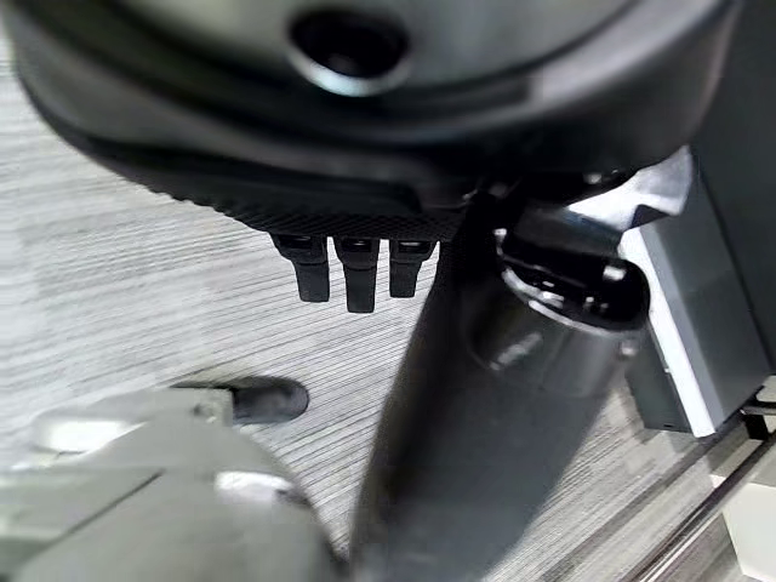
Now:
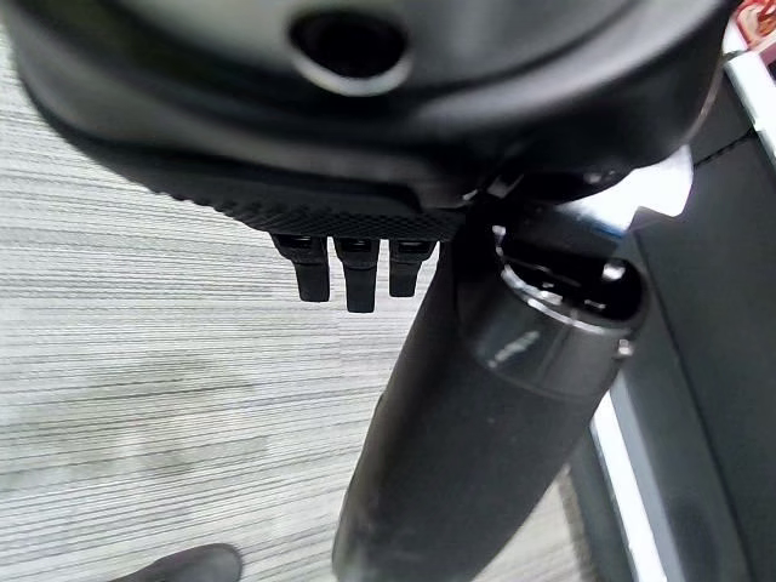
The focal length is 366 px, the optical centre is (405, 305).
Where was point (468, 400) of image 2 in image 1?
on the gripper
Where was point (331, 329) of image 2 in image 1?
hidden
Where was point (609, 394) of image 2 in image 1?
hidden
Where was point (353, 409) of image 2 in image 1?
hidden
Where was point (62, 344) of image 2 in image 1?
hidden
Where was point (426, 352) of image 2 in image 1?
on the gripper
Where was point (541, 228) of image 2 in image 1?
on the gripper
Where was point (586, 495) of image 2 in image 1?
hidden
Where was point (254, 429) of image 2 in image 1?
hidden
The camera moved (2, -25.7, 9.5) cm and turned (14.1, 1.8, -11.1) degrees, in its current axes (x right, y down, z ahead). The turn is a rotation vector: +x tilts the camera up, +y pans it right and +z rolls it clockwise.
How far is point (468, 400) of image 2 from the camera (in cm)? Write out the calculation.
Match in image 1: it moves with the camera, so can't triangulate
Depth by eye: about 9.1 cm
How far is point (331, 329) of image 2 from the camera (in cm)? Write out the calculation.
Match in image 1: hidden, so can't triangulate
Depth by eye: about 69.0 cm
